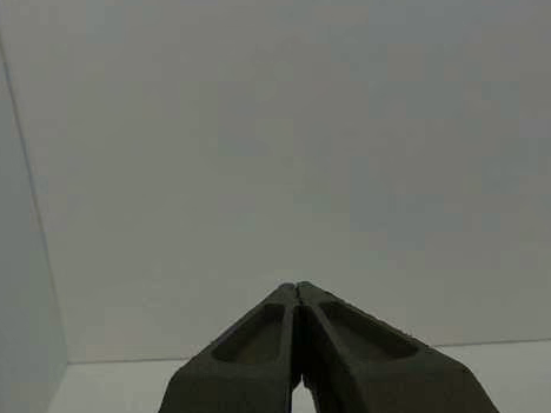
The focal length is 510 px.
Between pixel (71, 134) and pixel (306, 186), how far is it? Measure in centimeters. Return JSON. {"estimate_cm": 24.9}
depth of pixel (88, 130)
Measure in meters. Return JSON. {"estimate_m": 0.520}
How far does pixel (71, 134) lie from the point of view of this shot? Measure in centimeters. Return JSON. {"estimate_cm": 52.2}
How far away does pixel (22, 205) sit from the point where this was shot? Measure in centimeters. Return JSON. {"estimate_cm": 53.0}
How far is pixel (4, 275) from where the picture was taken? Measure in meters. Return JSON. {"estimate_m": 0.495}
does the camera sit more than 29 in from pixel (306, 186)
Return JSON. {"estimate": false}
